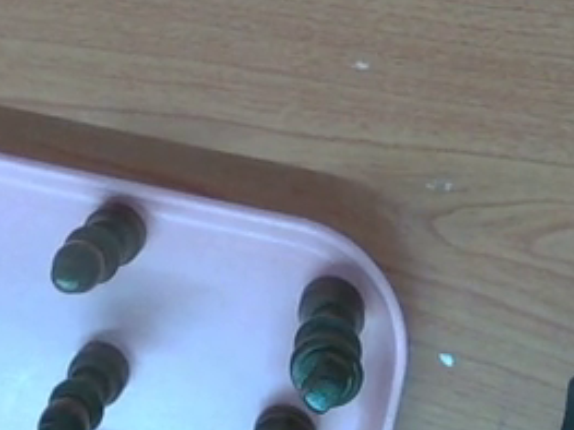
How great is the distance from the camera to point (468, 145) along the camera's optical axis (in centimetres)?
22.8

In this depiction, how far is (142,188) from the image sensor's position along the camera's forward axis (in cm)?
23.1

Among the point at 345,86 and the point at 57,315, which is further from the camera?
the point at 57,315

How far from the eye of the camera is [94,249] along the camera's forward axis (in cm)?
20.8

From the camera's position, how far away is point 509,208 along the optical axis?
0.757 ft

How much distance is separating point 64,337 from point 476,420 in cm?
11.7

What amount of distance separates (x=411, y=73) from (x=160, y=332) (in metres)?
0.10

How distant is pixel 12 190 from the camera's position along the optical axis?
0.24 m

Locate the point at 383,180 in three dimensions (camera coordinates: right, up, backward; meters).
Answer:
(0.026, 0.010, -0.233)

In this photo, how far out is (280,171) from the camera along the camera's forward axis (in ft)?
0.77

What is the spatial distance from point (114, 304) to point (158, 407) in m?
0.03

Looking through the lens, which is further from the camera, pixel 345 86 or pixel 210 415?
pixel 210 415

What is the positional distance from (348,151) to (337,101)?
14mm

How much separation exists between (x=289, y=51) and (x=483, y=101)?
53 millimetres

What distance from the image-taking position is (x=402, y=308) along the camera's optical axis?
24.0 cm

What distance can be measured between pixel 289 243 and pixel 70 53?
0.264 feet

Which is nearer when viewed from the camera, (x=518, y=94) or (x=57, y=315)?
(x=518, y=94)

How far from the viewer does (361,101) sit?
0.749 ft

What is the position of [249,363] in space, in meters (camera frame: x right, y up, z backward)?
(-0.011, -0.041, -0.246)

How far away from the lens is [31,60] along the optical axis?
236 mm

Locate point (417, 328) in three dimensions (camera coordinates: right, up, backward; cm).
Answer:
(3.5, -3.0, -24.1)
